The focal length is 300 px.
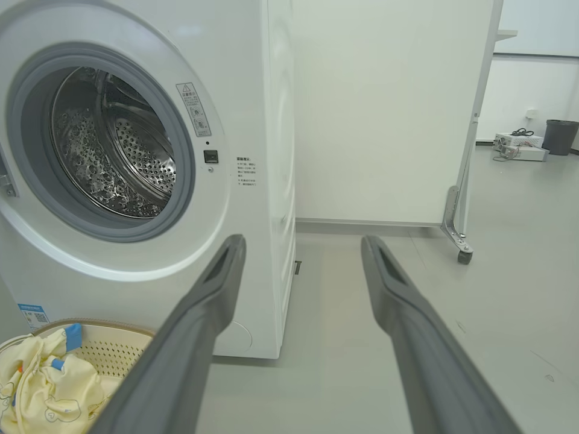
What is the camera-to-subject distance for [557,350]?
0.67 m

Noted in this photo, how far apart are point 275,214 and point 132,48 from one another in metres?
0.31

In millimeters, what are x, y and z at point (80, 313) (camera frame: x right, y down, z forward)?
(-449, 206, 615)

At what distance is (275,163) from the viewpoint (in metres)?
0.49

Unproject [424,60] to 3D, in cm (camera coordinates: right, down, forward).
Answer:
(41.3, -47.9, 93.2)

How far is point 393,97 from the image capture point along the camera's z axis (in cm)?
98.1

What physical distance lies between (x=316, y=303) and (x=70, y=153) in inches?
27.47

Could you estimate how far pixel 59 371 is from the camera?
0.49 meters

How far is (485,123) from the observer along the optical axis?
278.9cm

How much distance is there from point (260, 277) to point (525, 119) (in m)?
3.28

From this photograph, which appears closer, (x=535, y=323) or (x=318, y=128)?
(x=535, y=323)

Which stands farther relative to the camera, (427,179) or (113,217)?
(427,179)

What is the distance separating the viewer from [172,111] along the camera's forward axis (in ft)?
1.50

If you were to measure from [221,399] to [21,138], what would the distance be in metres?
0.60

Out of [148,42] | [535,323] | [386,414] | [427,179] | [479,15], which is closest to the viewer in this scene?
[148,42]

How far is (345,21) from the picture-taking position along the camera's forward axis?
0.92 meters

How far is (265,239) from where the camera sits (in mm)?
508

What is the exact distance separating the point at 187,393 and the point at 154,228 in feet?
1.72

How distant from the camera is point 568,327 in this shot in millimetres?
737

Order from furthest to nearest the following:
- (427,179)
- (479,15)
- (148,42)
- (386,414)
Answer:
(427,179), (479,15), (386,414), (148,42)

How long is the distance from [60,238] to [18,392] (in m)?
0.27

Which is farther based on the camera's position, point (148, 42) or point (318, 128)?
point (318, 128)

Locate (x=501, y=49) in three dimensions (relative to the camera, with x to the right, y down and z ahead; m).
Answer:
(1.799, -1.424, 2.551)
